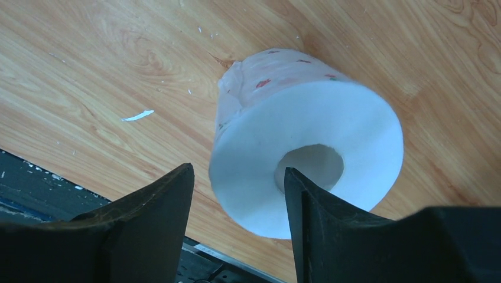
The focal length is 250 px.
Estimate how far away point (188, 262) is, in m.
0.340
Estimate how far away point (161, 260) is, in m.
0.096
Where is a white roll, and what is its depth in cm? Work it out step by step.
Pixel: (303, 120)
Endpoints: (215, 136), (402, 157)
Span in the image = sqrt((402 - 215)^2 + (157 - 136)^2) = 188 px
True span ≈ 10.3 cm
Depth = focal length * true span / span in the image = 250 * 10.3 / 188 = 13.7 cm
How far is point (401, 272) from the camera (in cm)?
3.9
